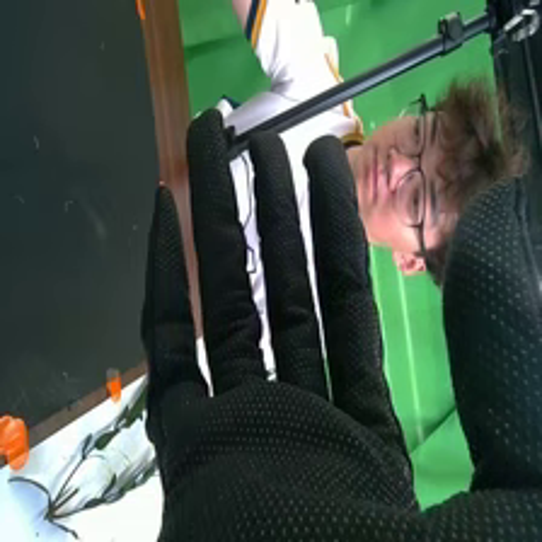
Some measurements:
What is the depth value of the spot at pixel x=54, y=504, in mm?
approx. 189 millimetres
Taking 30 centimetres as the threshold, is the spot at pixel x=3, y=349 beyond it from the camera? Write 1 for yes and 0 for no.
0
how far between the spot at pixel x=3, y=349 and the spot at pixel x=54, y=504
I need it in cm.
approx. 6.9 centimetres
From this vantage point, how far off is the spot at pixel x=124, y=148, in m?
approx. 0.301 metres
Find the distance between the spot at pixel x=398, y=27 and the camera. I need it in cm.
approx. 105.6 centimetres
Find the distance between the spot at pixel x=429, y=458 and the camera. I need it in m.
approx. 1.364 metres
